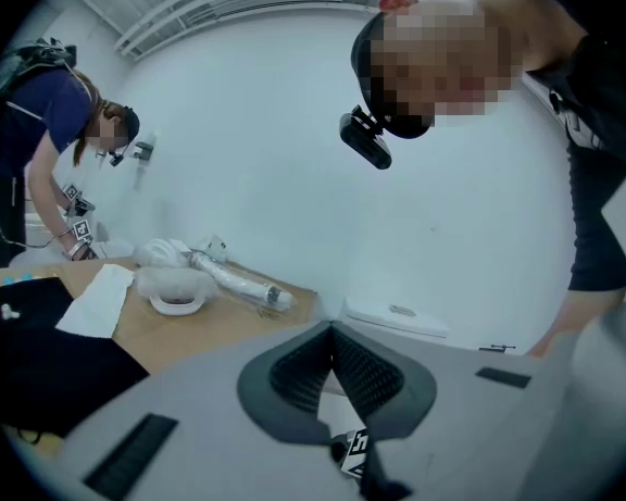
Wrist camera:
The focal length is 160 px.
### Estimate how far from the lens the spot at pixel (x=466, y=287) is.
56.3 cm.

### Along the viewing direction, how far away is the spot at pixel (x=230, y=191)?
67.2 cm.

### Is the spot at pixel (x=430, y=143) more remote from the camera than the spot at pixel (x=245, y=105)?
No.

### What is the distance between the spot at pixel (x=245, y=105) and the spot at pixel (x=252, y=203), measured point to point?
55.8 cm.

